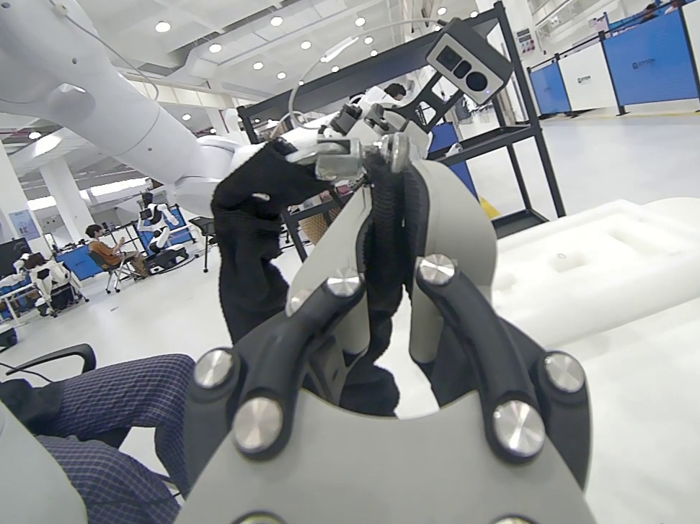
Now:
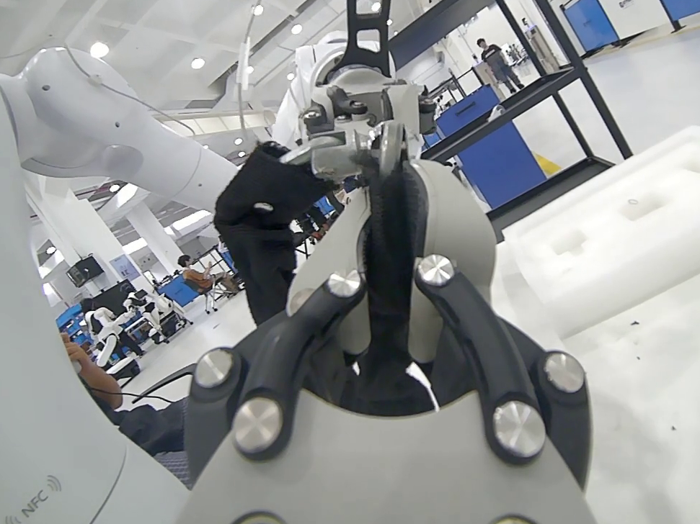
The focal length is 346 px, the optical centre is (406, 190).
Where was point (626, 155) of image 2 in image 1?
[560, 214]
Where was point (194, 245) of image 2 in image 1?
[109, 215]
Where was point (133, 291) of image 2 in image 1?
[27, 253]
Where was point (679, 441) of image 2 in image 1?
hidden
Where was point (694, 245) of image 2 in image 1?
[607, 304]
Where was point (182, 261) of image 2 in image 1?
[90, 231]
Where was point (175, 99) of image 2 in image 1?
[128, 57]
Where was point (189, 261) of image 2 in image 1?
[99, 232]
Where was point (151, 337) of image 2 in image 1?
[37, 308]
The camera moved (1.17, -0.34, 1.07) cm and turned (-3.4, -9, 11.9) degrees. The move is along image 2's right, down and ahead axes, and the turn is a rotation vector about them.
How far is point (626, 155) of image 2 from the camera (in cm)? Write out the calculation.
In image 1: (560, 214)
Lens distortion: small
With the camera's turn undone = (560, 214) rotated by (3.4, 9, -11.9) degrees = (630, 154)
Parallax in x = 630 - 626 = 4 px, too small to triangulate
Depth ≈ 88.3 cm
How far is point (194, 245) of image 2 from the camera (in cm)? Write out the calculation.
In image 1: (109, 215)
Lens distortion: too large to triangulate
Depth ≈ 585.6 cm
